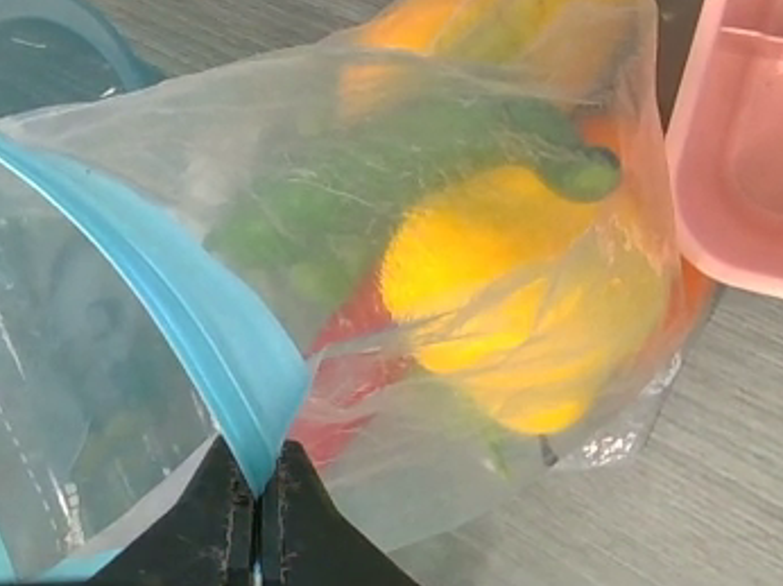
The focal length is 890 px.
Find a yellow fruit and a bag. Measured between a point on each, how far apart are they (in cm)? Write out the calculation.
Yellow fruit: pixel (526, 288), depth ≈ 23.5 cm
Bag: pixel (394, 265), depth ≈ 22.4 cm
Gap in the image plane ≈ 3.7 cm
Depth gap = 23.5 - 22.4 = 1.1 cm
Distance = √(gap in the image plane² + depth gap²) = √(3.7² + 1.1²) = 3.9 cm
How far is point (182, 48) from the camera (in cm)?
40.6
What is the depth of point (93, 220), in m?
0.131
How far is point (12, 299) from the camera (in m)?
0.228
